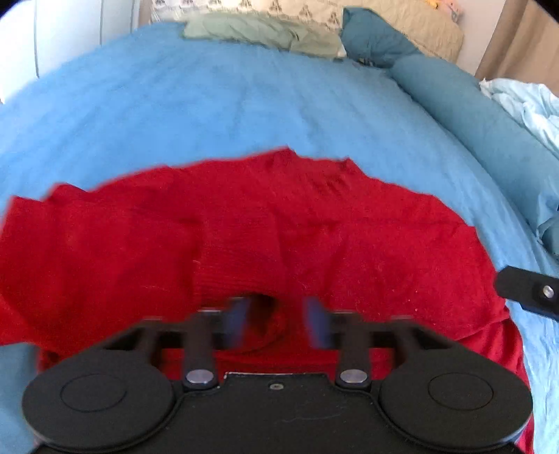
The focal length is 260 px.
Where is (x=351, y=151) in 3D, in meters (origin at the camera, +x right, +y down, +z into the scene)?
(0.100, -0.130, 0.342)

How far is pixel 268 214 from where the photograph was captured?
0.715 ft

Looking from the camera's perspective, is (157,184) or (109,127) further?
(109,127)

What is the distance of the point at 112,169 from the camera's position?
0.722 ft

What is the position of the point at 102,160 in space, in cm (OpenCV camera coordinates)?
(-19.4, -9.0, 22.3)

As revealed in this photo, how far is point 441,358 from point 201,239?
0.166m

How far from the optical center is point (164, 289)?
15.5 cm

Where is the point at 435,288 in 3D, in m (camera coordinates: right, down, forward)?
(0.149, 0.043, 0.215)

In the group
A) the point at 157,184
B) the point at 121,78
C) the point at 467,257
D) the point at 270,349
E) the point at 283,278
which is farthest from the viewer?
the point at 121,78

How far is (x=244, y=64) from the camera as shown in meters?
0.525

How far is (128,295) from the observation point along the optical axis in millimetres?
144

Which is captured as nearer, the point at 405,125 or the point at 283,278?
the point at 283,278

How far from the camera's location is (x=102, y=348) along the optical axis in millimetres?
67

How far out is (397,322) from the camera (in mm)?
92

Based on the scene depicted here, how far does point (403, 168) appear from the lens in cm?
35.5

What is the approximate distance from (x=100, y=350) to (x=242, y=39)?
1.002 metres

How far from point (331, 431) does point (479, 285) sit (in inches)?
11.41

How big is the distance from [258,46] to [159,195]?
0.807 m

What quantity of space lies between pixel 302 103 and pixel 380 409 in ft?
1.548

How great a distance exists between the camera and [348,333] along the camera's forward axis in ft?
0.283

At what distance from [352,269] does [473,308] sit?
15.0cm

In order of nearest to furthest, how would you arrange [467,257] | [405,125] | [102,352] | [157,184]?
[102,352] → [157,184] → [467,257] → [405,125]
